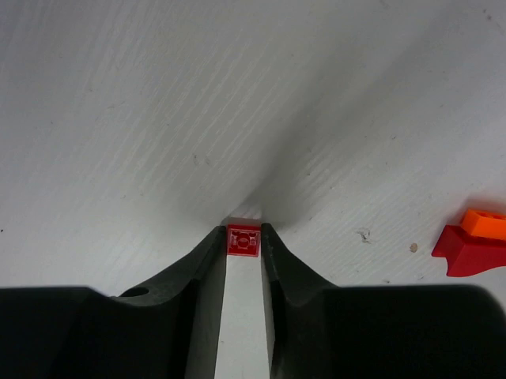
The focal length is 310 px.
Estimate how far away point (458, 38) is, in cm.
11.0
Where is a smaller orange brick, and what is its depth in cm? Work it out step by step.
Position in the image: (485, 224)
Edge pixels: (482, 236), (486, 211)
Apparent size = √((486 - 482)² + (236 - 211)²) = 25 px
Real size ≈ 1.2 cm
Depth = focal length × real size / apparent size = 310 × 1.2 / 25 = 14.9 cm
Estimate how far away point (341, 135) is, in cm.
12.8
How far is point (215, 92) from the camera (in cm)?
12.0
